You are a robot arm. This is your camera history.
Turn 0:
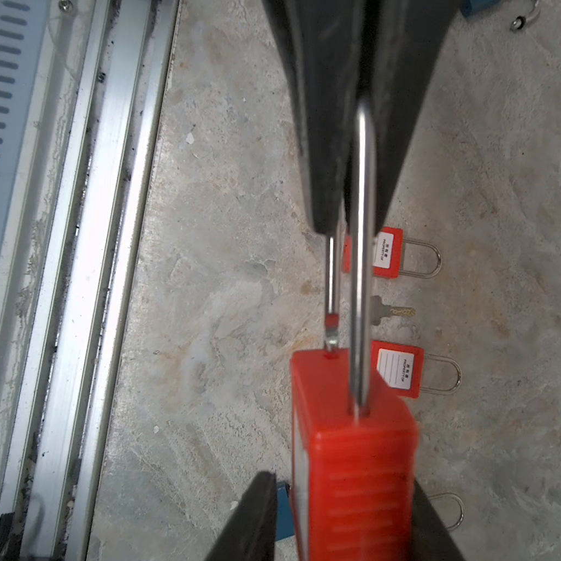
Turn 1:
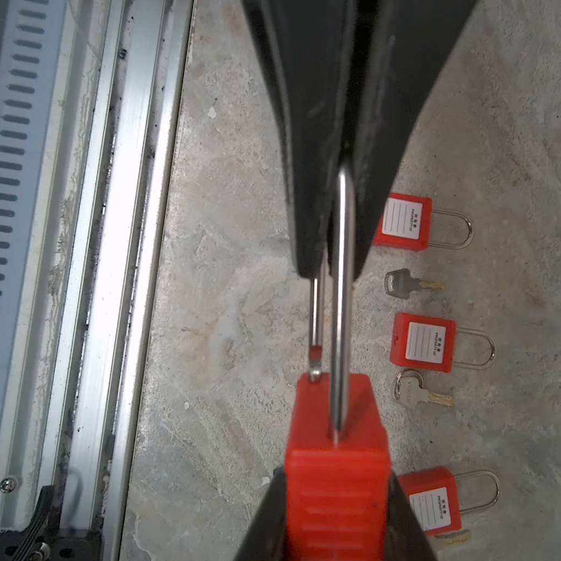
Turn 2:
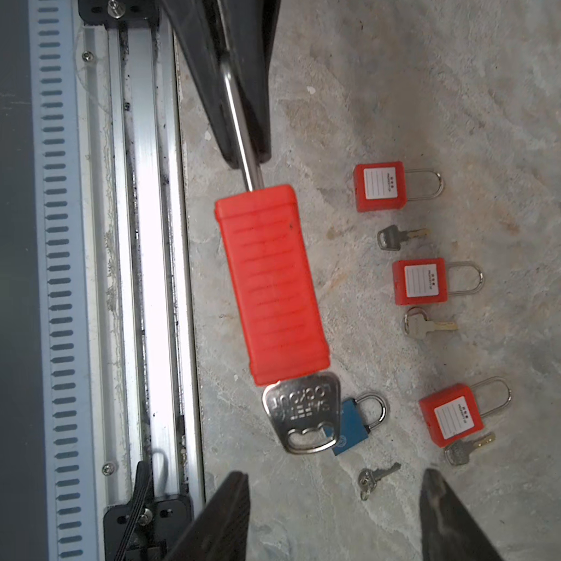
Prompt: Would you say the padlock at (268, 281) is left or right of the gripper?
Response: Left.

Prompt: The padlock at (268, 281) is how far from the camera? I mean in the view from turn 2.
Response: 9.1 centimeters.

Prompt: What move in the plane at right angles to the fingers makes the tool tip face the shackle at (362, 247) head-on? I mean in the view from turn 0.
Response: Right: 0.7 centimeters / up: 6.4 centimeters.

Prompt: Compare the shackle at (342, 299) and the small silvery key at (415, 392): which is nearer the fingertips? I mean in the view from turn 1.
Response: The shackle.

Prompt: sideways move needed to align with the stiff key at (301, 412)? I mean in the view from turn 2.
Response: Left: 0.5 centimeters.

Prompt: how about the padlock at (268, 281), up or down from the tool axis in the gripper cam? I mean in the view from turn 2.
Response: Up.

